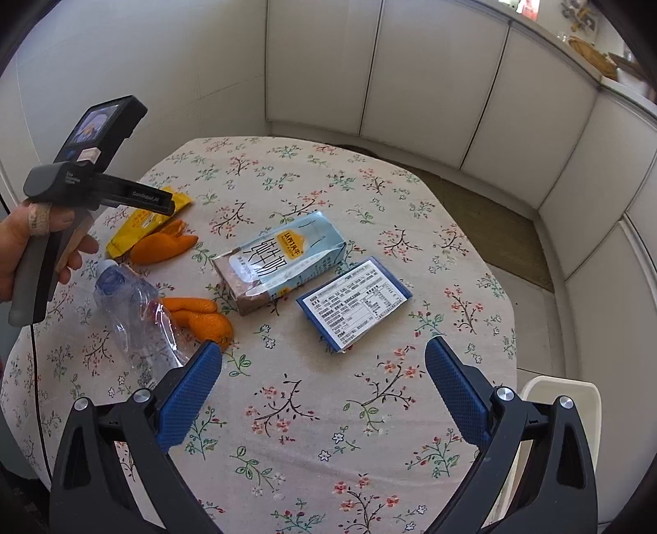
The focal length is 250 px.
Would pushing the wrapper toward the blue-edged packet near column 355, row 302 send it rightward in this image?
Yes

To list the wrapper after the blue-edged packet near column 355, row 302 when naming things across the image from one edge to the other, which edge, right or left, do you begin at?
Right

